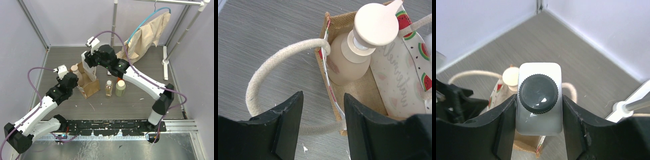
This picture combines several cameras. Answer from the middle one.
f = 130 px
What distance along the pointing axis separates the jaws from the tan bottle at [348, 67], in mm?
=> 66 mm from the fingertips.
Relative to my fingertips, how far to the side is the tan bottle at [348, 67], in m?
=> It's 0.039 m right.
